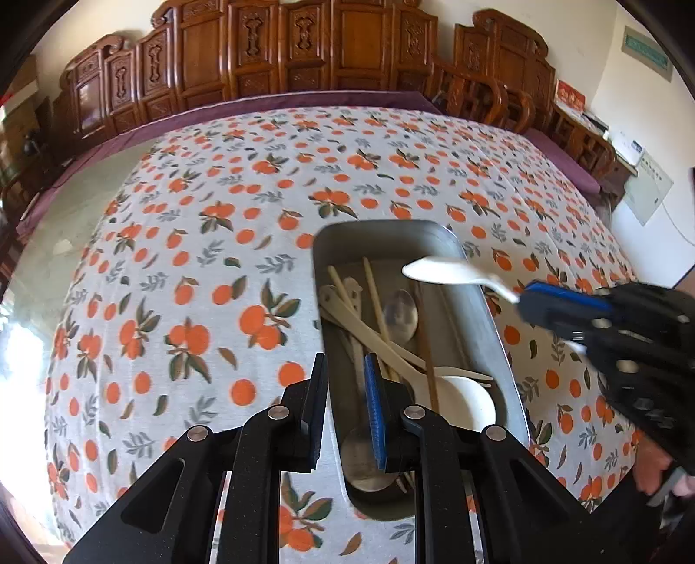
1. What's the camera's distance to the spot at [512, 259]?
roughly 0.279 m
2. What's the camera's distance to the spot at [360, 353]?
roughly 0.208 m
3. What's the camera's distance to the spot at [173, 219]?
roughly 0.281 m
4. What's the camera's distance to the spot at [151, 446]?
roughly 0.148 m
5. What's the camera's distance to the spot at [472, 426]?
roughly 0.154 m
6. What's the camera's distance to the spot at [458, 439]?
roughly 0.069 m
